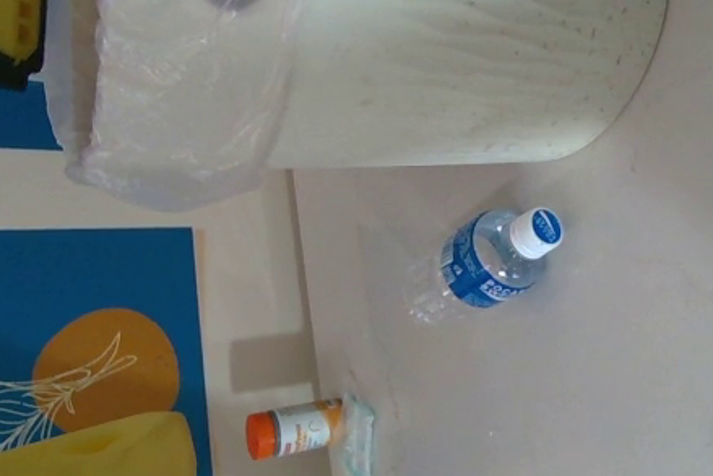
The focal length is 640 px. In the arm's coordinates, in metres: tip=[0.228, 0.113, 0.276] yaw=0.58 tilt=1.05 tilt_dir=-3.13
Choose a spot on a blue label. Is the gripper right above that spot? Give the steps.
Blue label: pixel (468, 278)
Where the gripper would land: right of the image
Gap right in the image ≈ -0.291 m
Gap up in the image ≈ -0.002 m
Image right, in the arm's axes = (cos(yaw), sin(yaw)) = (cos(0.58), sin(0.58)) = (0.836, 0.548)
Image up, in the arm's axes = (-sin(yaw), cos(yaw)) = (-0.548, 0.836)
Move = gap right × image right + gap up × image up = -0.291 × (0.836, 0.548) + (-0.002) × (-0.548, 0.836) = (-0.242, -0.161) m
New position = tip + move = (0.228, 0.113) + (-0.242, -0.161) = (-0.014, -0.048) m
Length of the move = √((-0.242)² + (-0.161)²) = 0.291 m
Lined up (within 0.02 m)? 0.291 ≥ 0.02, so no
